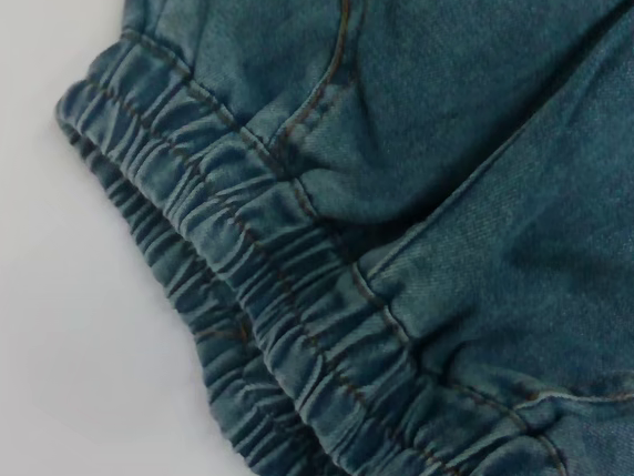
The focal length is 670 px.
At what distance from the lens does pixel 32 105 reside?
0.255m

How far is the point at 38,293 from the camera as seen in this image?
239 mm

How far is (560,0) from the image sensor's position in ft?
0.688

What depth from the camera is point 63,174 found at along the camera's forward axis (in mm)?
247

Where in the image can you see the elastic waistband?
[292, 331]

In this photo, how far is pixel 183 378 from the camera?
22.8 centimetres

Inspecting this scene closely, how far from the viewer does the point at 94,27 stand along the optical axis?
256 millimetres

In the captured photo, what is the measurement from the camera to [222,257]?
0.212 meters

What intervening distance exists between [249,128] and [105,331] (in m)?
0.086

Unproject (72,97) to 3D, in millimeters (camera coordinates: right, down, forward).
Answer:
(-87, -50, 242)

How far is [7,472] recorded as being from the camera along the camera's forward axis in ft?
0.758

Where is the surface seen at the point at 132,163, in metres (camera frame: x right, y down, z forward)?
(-0.063, -0.025, 0.229)

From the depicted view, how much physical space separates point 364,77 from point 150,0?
86 millimetres

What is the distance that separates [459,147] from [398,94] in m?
0.026

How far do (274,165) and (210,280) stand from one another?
44 millimetres
